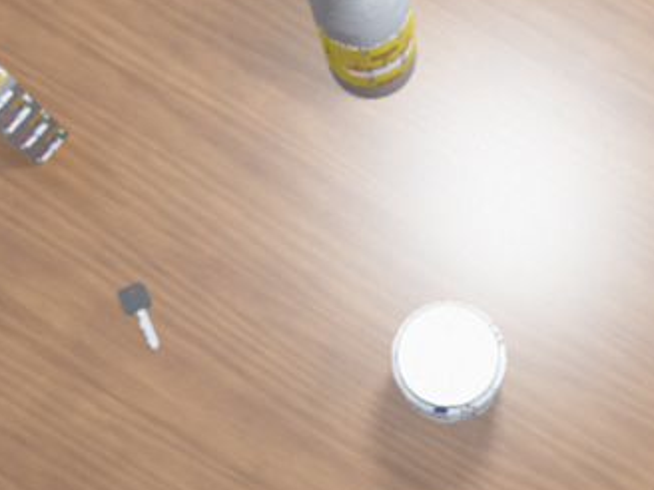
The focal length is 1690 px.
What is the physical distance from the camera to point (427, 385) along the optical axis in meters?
1.26

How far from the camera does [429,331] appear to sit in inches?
49.93

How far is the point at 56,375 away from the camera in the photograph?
141.5cm

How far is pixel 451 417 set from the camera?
131.3 cm
